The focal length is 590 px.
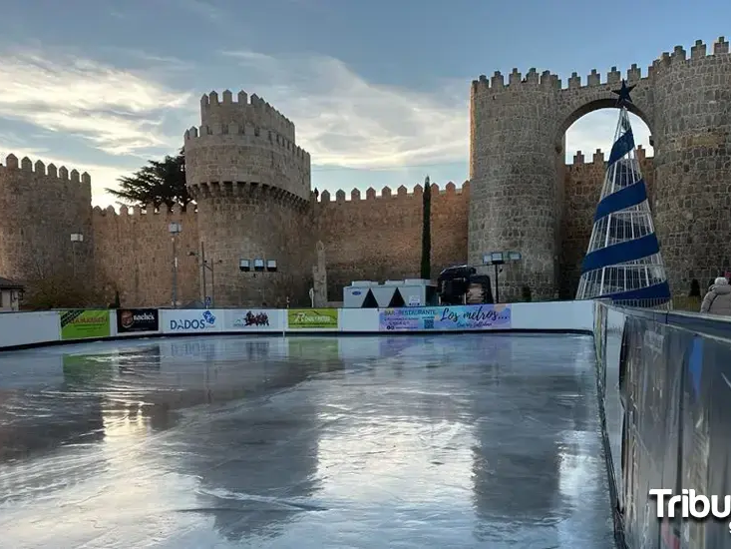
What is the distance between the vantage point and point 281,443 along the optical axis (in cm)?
626

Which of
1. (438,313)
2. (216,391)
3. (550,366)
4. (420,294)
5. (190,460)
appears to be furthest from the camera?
(420,294)

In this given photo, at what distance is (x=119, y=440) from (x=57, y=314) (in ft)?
57.9

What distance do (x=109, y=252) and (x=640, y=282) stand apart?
31795mm

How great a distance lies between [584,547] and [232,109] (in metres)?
32.3

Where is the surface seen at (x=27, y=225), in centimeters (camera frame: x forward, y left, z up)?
(3451, 2039, 298)

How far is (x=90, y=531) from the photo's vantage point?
13.1 ft

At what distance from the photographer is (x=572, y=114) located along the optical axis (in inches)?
1176

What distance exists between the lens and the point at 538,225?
95.6ft

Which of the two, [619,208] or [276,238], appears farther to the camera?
[276,238]

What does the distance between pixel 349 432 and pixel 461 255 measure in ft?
96.1

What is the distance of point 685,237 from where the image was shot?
86.4 ft

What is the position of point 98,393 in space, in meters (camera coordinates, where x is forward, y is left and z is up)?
(9.77, 4.54, -2.02)

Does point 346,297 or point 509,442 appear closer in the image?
point 509,442

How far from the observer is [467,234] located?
35.0 meters

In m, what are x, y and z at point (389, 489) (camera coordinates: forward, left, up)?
(4.82, -0.19, -1.75)

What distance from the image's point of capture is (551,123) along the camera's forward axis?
1155 inches

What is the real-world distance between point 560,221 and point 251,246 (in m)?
17.3

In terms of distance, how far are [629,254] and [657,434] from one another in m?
22.5

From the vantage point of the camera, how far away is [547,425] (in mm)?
6900

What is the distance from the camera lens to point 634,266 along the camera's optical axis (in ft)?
75.9

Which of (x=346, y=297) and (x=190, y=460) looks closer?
(x=190, y=460)

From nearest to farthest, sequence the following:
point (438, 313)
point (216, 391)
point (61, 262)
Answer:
1. point (216, 391)
2. point (438, 313)
3. point (61, 262)
